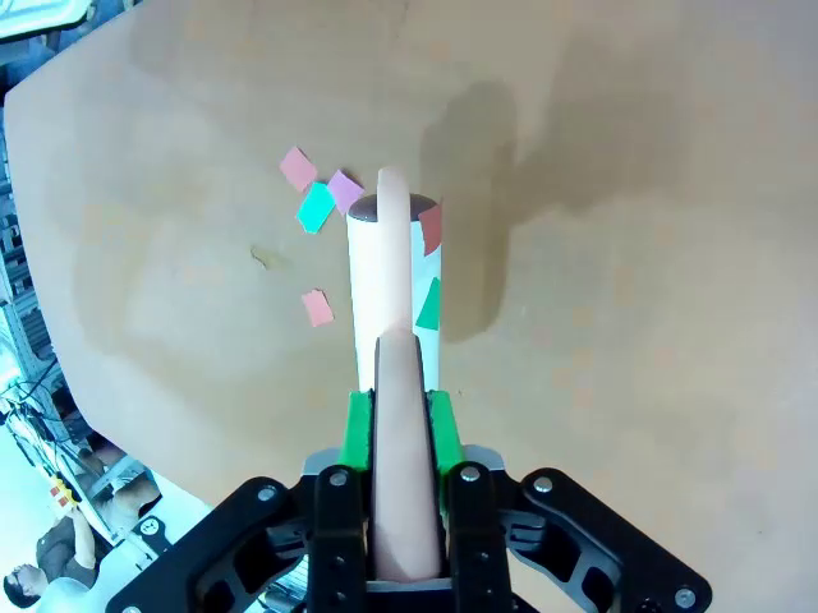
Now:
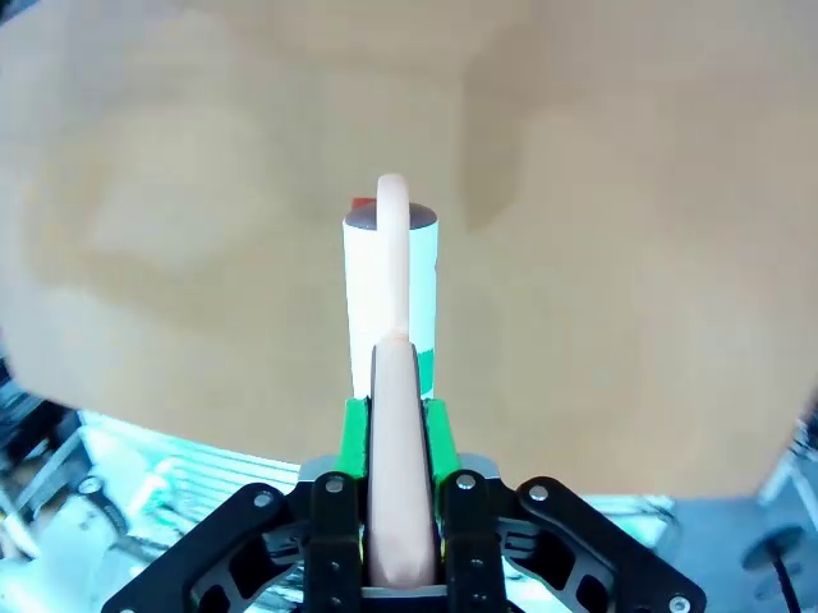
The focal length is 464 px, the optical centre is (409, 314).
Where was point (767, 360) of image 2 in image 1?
out of view
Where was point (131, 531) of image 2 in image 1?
hidden
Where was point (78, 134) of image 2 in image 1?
[111, 210]
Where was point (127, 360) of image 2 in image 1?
[177, 440]
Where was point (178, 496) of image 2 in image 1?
hidden
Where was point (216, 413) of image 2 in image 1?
hidden
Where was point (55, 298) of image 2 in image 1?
[108, 362]
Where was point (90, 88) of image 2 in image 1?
[116, 162]
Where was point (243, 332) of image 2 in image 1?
[286, 457]
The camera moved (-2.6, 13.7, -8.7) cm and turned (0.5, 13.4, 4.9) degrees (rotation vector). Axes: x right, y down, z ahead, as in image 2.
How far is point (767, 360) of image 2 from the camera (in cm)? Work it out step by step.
In image 1: out of view, so can't triangulate
Estimated depth ≈ 37.0 cm
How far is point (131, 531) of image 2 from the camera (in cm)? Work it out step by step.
In image 1: hidden, so can't triangulate
Estimated depth ≈ 67.3 cm
